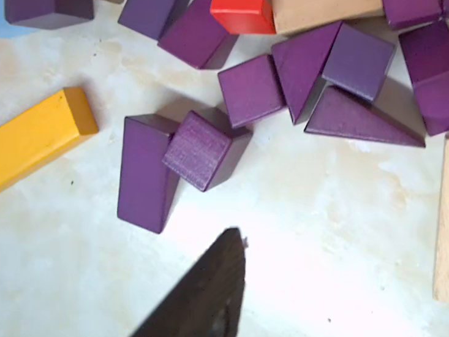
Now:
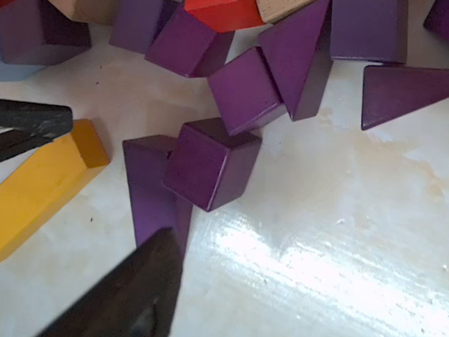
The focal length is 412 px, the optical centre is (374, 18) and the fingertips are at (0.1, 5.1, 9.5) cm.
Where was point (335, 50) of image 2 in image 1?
[330, 68]
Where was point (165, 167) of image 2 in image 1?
[166, 147]
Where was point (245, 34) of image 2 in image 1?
[256, 40]
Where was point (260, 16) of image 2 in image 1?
[274, 28]
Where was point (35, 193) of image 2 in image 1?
[21, 151]
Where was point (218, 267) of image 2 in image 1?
[196, 241]
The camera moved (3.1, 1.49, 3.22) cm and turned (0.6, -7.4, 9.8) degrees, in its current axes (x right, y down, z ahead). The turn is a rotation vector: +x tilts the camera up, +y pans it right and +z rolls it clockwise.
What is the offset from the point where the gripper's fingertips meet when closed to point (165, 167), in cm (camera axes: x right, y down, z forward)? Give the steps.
Match in image 1: (166, 147)
Lens distortion: small
Corrected for the turn = (166, 147) rotated by (-0.6, 7.4, -9.8) degrees = (252, 173)
Disparity in x = 252 - 165 = 87 px
Pixels from centre = 252 - 374 = -122 px
Depth = (focal length · move right - pixels from centre · move ahead) / disparity = (412 · 3.1 - (-122) · 3.22) / 87 = (1277.2 - (-392.84)) / 87 = 1670.04 / 87 = 19.2 cm
Right of the camera ≈ -9.8 cm
Down from the camera ≈ 6.5 cm
From the fingertips = (right, down, depth) - fingertips = (-9.8, 6.5, 19.2) - (0.1, 5.1, 9.5) = (-9.9, 1.4, 9.7) cm
Is that point where the fingertips would close? no
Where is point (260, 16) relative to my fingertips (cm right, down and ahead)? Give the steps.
Match in image 1: (274, 28)
Lens distortion: small
Corrected for the turn = (274, 28) rotated by (-0.6, 7.4, -9.8) degrees = (332, 44)
Disparity in x = 332 - 260 = 72 px
Pixels from centre = 332 - 374 = -42 px
Depth = (focal length · move right - pixels from centre · move ahead) / disparity = (412 · 3.1 - (-42) · 3.22) / 72 = (1277.2 - (-135.24)) / 72 = 1412.44 / 72 = 19.6 cm
Right of the camera = (x - centre x) · depth / focal length = (260 - 374) · 19.6 / 412 = -5.4 cm
Down from the camera = (y - centre y) · depth / focal length = (16 - 18) · 19.6 / 412 = -0.1 cm
From the fingertips = (right, down, depth) - fingertips = (-5.4, -0.1, 19.6) - (0.1, 5.1, 9.5) = (-5.5, -5.2, 10.1) cm
Is that point where the fingertips would close? no
